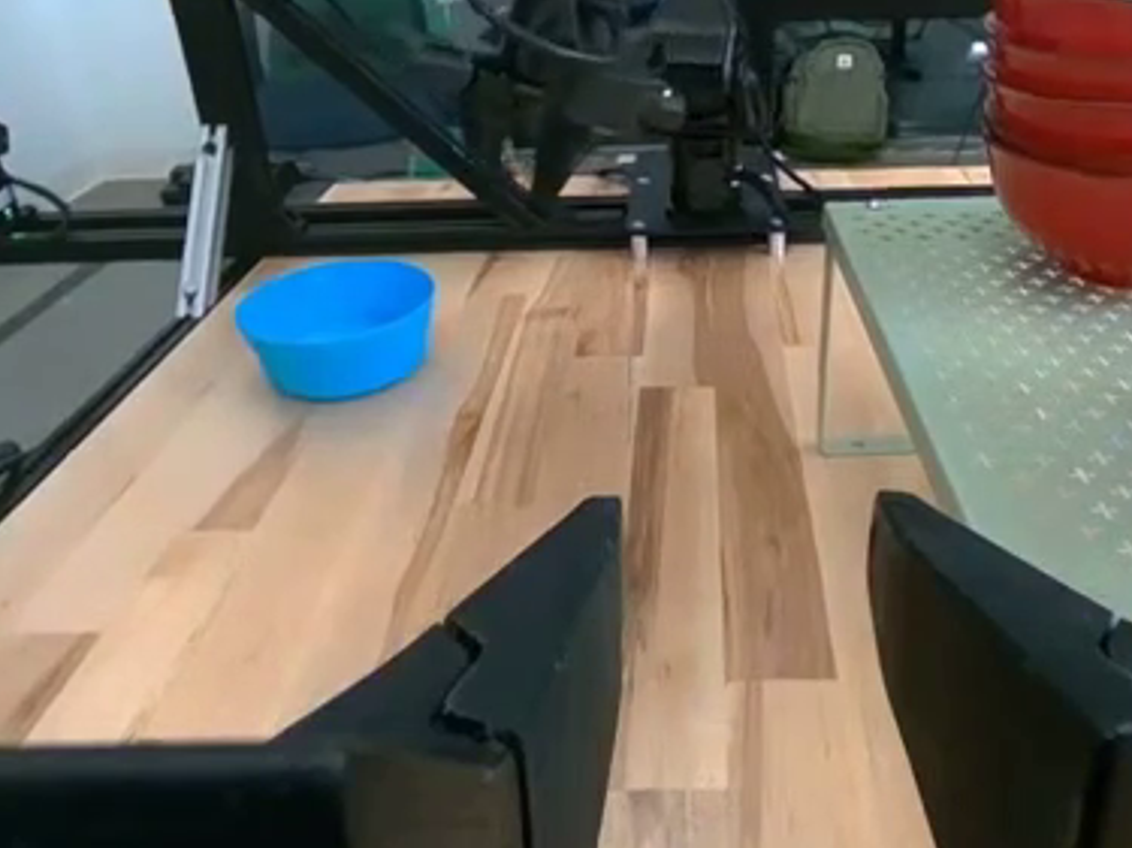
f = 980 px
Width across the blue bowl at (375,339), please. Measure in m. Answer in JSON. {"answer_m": 0.100}
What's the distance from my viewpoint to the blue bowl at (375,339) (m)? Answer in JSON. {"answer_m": 0.567}
